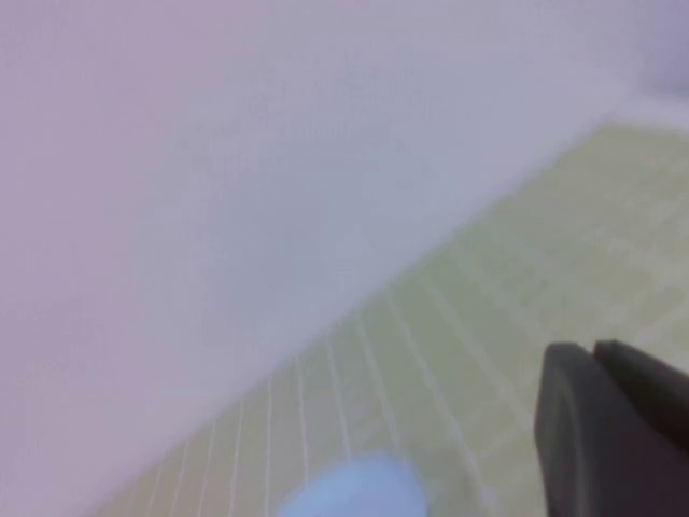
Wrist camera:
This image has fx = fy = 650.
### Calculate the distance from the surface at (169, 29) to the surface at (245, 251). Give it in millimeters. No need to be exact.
253 mm

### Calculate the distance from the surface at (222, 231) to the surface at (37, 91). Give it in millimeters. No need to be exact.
235 mm

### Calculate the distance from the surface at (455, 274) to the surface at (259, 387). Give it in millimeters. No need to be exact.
308 mm

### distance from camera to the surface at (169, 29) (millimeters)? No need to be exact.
667 mm

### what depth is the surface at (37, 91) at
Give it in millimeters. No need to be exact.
667 mm

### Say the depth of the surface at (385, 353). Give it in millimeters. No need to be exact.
749 mm

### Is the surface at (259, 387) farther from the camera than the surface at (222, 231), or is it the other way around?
The surface at (259, 387)

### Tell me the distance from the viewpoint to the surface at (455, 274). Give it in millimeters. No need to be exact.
792 mm

